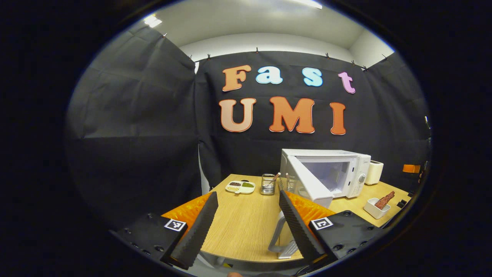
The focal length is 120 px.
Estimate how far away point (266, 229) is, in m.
0.291
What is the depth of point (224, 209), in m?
0.413
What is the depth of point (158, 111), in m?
0.679
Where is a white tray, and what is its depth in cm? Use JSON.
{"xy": [245, 191], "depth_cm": 59.3}
